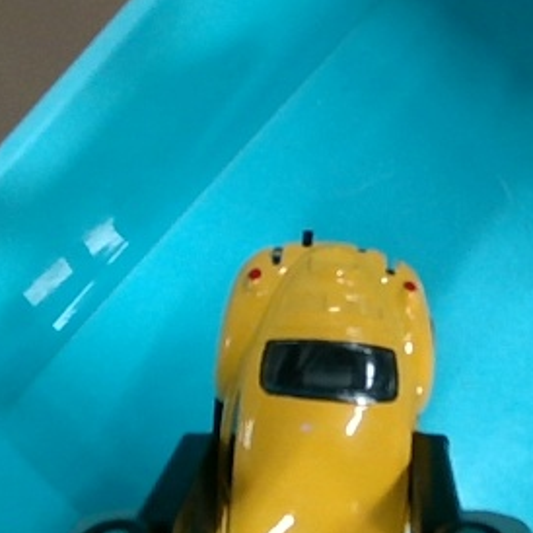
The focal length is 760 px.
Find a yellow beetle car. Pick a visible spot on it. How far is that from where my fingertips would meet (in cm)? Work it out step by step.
Where the fingertips would meet: pixel (317, 479), depth ≈ 16.4 cm
Yellow beetle car: pixel (325, 368), depth ≈ 14.4 cm
Forward = object depth - fingertip depth = 14.4 - 16.4 = -2.0 cm
Right of the fingertips ≈ 0.3 cm
Down from the fingertips ≈ -2.9 cm
Distance = sqrt(forward^2 + right^2 + down^2) = sqrt((-2.0)^2 + 0.3^2 + (-2.9)^2) = 3.5 cm
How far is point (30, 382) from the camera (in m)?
0.228
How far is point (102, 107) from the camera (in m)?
0.148
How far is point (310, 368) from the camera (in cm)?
14.4
